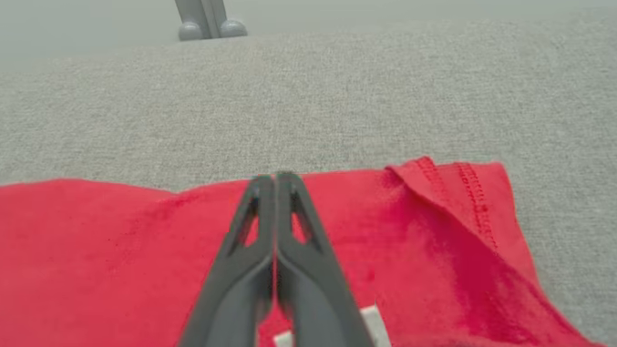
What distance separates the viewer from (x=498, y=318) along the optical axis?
5.76 inches

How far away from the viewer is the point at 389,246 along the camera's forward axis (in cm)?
17.7

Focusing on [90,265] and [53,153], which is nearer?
[90,265]

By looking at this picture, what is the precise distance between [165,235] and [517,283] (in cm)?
13.1

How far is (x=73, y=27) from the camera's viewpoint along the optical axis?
2.247 feet

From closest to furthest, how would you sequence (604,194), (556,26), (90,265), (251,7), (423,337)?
(423,337), (90,265), (604,194), (556,26), (251,7)

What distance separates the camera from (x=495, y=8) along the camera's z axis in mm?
648

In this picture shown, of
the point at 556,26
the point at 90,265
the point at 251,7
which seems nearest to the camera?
the point at 90,265

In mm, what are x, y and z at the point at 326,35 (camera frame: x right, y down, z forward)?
(15, -113, 364)

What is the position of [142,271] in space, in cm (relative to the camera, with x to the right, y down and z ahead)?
(-6.7, 4.0, 17.7)

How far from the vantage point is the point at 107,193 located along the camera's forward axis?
0.21 m

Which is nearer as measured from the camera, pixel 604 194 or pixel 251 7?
pixel 604 194

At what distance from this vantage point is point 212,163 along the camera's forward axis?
242 millimetres

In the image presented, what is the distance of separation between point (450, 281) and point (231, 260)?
108 mm

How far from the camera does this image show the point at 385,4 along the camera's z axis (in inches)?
25.39

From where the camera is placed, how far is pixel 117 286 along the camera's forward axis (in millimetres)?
173

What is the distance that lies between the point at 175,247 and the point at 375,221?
0.08 meters

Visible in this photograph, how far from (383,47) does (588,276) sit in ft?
0.66

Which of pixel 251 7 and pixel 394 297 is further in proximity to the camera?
pixel 251 7

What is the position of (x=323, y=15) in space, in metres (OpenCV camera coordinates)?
(0.022, -0.234, 0.658)

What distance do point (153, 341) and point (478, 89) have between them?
0.733ft

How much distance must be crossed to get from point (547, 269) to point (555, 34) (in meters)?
0.21

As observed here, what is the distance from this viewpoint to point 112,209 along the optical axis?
198 millimetres
